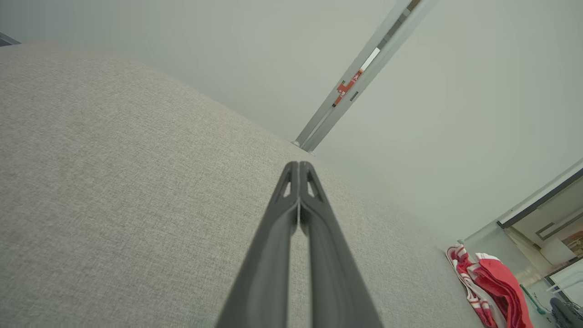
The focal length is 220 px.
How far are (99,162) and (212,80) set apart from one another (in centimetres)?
55.7

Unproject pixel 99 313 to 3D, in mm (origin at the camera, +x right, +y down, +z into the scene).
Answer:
(-123, 101, 133)

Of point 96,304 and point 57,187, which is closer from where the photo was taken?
point 96,304

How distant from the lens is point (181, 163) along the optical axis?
251 millimetres

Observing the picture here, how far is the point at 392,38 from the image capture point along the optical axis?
62.5 centimetres

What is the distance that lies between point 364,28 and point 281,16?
9.22 inches

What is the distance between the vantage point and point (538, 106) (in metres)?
0.71

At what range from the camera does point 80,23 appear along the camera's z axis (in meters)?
0.60

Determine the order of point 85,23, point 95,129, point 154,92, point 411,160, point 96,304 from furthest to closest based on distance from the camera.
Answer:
point 411,160 > point 85,23 > point 154,92 > point 95,129 > point 96,304

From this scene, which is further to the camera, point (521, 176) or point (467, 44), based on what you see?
point (521, 176)

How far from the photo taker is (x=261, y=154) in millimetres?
358

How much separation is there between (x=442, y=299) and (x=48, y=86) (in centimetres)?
61.0

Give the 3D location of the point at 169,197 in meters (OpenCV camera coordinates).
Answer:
(-0.118, 0.040, 0.212)

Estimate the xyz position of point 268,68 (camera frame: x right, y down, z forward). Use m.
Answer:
(-0.068, -0.270, 0.676)

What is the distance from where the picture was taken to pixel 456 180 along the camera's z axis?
2.878 feet

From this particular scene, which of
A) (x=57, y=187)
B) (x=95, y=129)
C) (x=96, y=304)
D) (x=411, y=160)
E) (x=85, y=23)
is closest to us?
(x=96, y=304)

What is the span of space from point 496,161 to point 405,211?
589 mm

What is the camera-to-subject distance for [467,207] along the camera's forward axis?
95.1cm

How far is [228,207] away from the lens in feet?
0.80

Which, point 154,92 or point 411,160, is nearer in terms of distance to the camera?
point 154,92

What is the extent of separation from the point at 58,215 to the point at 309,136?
694mm

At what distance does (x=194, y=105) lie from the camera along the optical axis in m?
0.36

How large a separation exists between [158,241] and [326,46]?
640 millimetres
